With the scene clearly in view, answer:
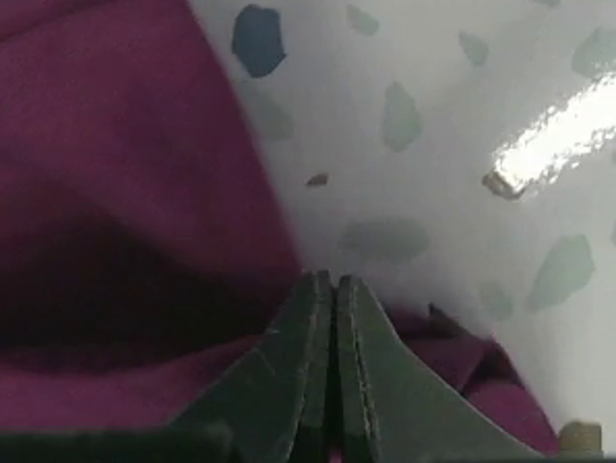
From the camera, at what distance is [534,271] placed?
19.6 centimetres

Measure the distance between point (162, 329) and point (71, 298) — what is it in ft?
0.076

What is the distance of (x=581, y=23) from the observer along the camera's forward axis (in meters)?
0.172

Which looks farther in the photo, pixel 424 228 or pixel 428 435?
pixel 424 228

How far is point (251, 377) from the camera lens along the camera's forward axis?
0.096 meters

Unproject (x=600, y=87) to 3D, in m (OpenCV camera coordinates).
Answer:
(0.065, -0.032, 0.177)

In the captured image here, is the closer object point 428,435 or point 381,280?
point 428,435

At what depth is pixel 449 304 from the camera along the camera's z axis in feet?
0.660

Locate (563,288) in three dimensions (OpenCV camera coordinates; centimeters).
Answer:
(6.3, 1.4, 19.7)

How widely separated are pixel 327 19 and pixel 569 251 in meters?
0.080

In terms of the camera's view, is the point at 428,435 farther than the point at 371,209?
No

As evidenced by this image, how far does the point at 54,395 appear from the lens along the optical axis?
0.198m

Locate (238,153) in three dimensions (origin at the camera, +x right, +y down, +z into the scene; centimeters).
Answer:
(-1.6, -1.8, 18.7)

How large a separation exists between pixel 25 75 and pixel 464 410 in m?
0.134

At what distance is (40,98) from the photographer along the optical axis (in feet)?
0.589

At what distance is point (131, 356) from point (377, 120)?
0.271ft

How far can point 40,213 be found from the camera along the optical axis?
0.630 feet

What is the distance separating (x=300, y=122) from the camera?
7.29 inches

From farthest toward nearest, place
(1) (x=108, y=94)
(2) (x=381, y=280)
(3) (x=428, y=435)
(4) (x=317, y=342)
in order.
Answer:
1. (2) (x=381, y=280)
2. (1) (x=108, y=94)
3. (4) (x=317, y=342)
4. (3) (x=428, y=435)

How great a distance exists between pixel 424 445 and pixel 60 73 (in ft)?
0.434

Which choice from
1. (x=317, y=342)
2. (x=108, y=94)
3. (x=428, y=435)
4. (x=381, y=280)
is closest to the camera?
(x=428, y=435)

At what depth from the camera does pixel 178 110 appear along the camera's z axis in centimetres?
18.2

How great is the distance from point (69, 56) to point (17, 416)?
0.289ft
